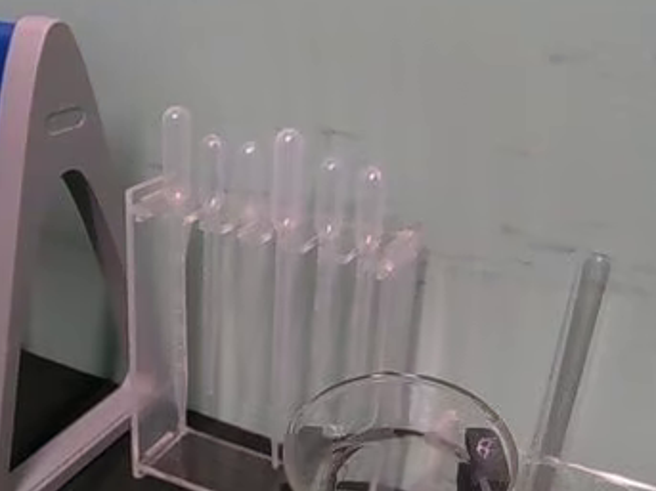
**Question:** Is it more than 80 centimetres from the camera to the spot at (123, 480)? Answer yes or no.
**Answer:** No

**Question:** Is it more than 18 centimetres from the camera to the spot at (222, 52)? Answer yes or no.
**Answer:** Yes

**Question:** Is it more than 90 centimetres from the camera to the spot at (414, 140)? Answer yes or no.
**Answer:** No

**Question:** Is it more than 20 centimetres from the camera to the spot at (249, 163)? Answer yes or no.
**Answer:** Yes

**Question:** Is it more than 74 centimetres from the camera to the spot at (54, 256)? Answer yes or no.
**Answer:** No

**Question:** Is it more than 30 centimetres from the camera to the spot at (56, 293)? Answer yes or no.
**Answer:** Yes

